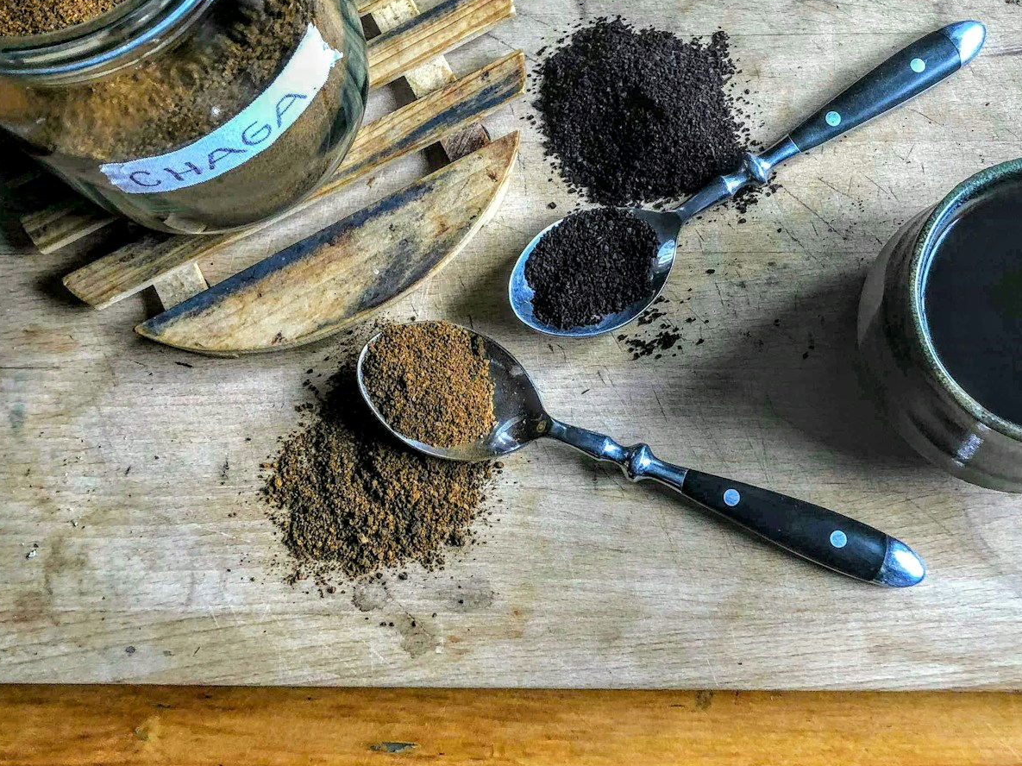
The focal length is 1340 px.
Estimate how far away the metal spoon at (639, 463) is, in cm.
36.6
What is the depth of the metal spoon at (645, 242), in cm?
39.0
